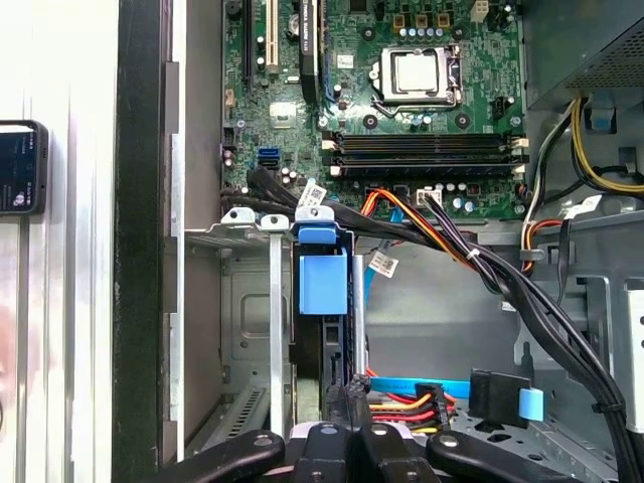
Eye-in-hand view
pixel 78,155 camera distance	34 cm
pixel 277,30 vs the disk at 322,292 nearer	The disk at 322,292
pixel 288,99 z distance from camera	33 cm
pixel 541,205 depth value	33 cm
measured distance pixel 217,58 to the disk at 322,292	24 cm
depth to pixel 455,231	27 cm
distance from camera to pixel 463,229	33 cm
